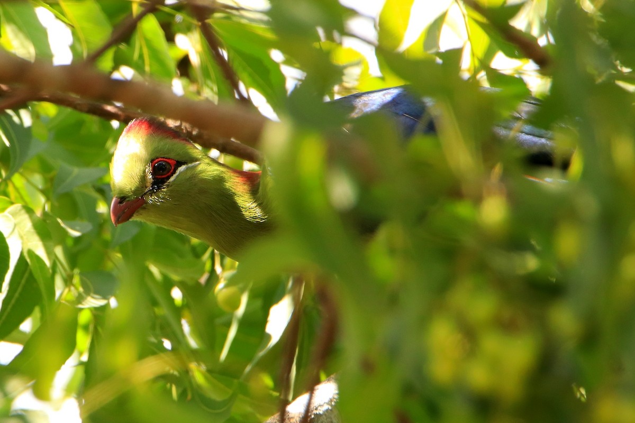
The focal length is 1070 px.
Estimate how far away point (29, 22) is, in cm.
62.0
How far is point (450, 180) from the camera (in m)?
0.384
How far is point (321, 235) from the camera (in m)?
0.364
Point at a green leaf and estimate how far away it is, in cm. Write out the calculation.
Position in the image: (36, 250)
Opposite edges: (22, 205), (47, 311)
Apparent span = √((47 - 22)² + (311 - 205)²) = 109 px
Actual span ≈ 6.0 cm
Depth = focal length · actual span / apparent span = 1070 · 6.0 / 109 = 58.9 cm
